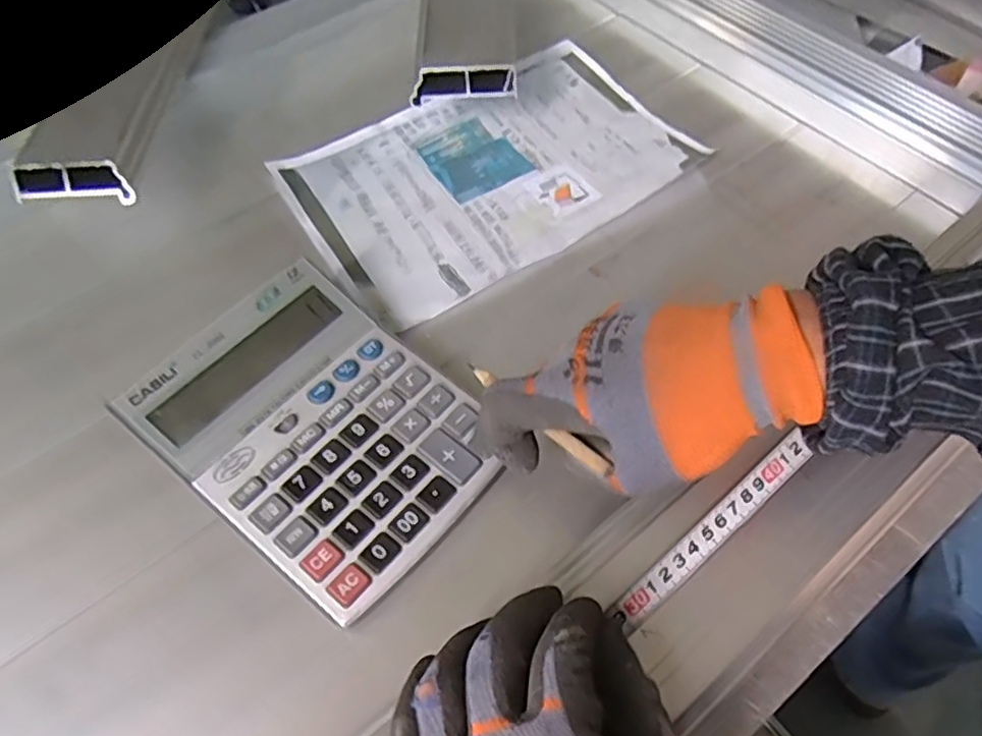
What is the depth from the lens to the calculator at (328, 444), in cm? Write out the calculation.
Edges: (209, 326), (439, 542)
True span parallel to the image plane ≈ 18.6 cm
Span in pixels = √((439 − 209)² + (542 − 326)²) = 316 px
Focal length ≈ 660 px
Depth = focal length × true span / span in pixels = 660 × 18.6 / 316 = 38.8 cm
